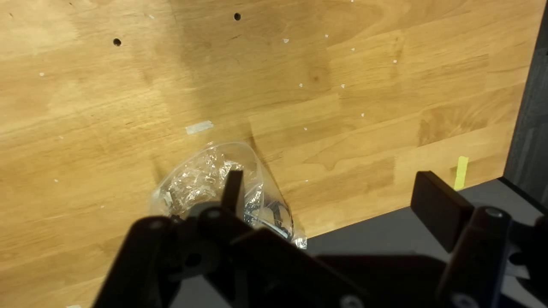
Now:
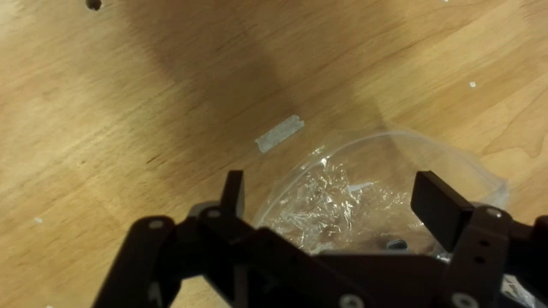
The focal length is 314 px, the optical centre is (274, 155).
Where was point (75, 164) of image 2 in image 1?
[88, 115]
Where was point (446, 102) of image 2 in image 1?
[289, 133]
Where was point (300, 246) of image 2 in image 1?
[194, 184]
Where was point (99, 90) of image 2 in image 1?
[109, 84]
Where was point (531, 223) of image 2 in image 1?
[319, 201]
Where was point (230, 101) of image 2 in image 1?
[176, 105]
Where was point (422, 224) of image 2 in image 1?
[262, 187]
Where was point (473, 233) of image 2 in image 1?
on the gripper
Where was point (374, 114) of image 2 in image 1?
[250, 130]
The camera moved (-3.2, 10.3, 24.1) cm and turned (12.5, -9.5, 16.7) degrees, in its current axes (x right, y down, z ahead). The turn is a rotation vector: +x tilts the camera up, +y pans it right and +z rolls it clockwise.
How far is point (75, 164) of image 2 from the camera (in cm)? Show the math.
Match in image 1: (88, 115)
Lens distortion: small
Corrected for the turn = (88, 115) rotated by (-12.5, 9.5, -16.7) degrees = (156, 228)
Shift in x = 156 - 75 = 81 px
Pixels from centre = 156 - 274 = -118 px
Depth = (focal length * move right - pixels from centre * move ahead) / shift = (314 * (-3.2) - (-118) * 24.1) / 81 = (-1004.8 - (-2843.8)) / 81 = 1839 / 81 = 22.7 cm
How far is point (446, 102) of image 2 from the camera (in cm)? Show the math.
Match in image 1: (289, 133)
Lens distortion: small
Corrected for the turn = (289, 133) rotated by (-12.5, 9.5, -16.7) degrees = (345, 190)
Shift in x = 345 - 446 = -101 px
Pixels from centre = 345 - 274 = 71 px
Depth = (focal length * move right - pixels from centre * move ahead) / shift = (314 * (-3.2) - 71 * 24.1) / (-101) = (-1004.8 - 1711.1) / (-101) = -2715.9 / (-101) = 26.9 cm
